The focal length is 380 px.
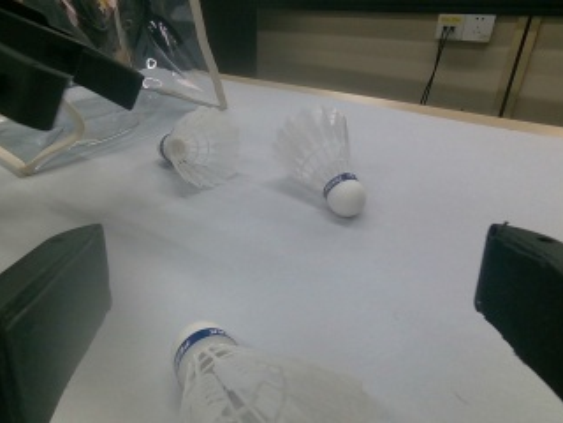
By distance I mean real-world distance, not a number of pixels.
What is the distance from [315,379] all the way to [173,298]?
0.085 metres

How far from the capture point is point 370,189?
29.6cm

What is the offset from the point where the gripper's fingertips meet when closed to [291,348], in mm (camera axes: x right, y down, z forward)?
(3, 55, 60)

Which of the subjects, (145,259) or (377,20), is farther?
(377,20)

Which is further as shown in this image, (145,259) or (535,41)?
(535,41)

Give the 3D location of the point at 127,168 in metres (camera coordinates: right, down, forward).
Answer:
(-0.138, -0.039, 0.334)

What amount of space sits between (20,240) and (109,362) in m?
0.134

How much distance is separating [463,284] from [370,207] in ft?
0.282

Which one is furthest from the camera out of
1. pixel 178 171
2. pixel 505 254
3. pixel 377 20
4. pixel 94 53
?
pixel 377 20

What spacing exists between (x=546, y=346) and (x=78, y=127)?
0.374 metres

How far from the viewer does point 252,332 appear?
181mm

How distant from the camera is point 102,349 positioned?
17.2 centimetres

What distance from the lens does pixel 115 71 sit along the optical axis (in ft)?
0.729

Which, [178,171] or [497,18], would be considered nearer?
[178,171]

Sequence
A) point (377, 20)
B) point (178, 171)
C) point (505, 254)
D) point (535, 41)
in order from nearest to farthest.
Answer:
point (505, 254) → point (178, 171) → point (535, 41) → point (377, 20)

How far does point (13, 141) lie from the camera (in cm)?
38.0

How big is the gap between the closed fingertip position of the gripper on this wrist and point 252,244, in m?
0.129

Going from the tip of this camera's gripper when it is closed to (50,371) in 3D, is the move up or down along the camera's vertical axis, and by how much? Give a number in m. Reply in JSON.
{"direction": "down", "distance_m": 0.021}

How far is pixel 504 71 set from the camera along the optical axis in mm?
1347

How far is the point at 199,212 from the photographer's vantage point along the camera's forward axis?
27.1 cm

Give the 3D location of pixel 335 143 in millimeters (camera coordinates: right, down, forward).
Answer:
(38, -48, 276)

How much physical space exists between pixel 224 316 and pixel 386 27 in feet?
5.201

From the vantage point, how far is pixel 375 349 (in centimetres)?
17.2

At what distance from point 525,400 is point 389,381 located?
0.050 m

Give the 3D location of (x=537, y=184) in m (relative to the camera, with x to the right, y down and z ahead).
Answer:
(0.194, -0.021, 0.301)

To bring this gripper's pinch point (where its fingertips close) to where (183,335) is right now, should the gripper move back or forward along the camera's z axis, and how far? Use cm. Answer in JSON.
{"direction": "forward", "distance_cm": 3.8}

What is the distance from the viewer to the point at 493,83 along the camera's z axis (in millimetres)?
1379
